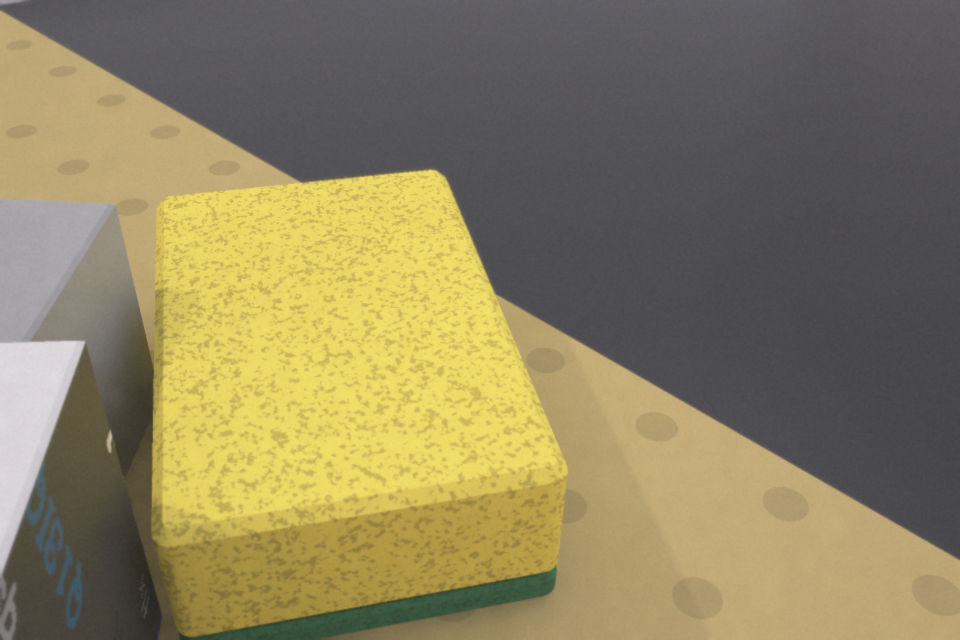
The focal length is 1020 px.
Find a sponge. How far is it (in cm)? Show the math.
Position in the image: (340, 415)
Endpoints: (153, 426), (533, 388)
Span in pixels = √((533 - 153)² + (426 - 388)²) = 382 px
Real span ≈ 6.6 cm
Distance from the camera = focal length × real span / span in pixels = 1020 × 6.6 / 382 = 17.6 cm
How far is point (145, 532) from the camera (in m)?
0.196
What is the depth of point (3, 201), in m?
0.193
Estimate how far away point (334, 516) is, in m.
0.159
